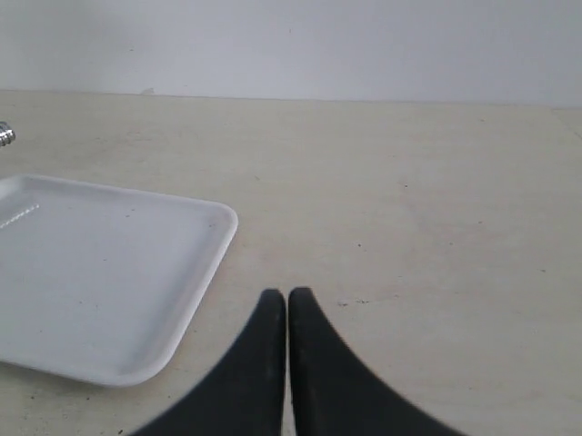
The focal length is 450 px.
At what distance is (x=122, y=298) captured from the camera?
346mm

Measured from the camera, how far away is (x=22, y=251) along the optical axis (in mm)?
387

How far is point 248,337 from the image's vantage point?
0.295 ft

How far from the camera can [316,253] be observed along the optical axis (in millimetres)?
391

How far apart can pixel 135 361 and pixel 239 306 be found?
8.1 cm

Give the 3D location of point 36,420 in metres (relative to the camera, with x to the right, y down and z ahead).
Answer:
(-0.150, 0.132, 0.268)

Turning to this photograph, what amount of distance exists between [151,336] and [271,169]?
0.797ft

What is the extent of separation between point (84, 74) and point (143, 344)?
49.5 cm

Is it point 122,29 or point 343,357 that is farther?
point 122,29

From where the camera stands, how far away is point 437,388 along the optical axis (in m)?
0.29

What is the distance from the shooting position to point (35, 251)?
0.39 m

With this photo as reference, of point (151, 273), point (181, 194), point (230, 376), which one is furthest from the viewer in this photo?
point (181, 194)

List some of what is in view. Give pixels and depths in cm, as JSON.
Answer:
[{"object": "tray", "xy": [101, 273], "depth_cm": 36.7}]

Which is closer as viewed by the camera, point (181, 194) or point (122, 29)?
point (181, 194)

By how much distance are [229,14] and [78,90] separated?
0.865 feet

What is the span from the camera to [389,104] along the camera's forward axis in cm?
65.8

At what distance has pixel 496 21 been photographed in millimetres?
583

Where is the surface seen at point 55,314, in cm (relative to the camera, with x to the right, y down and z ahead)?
(-17.2, 8.6, 33.3)
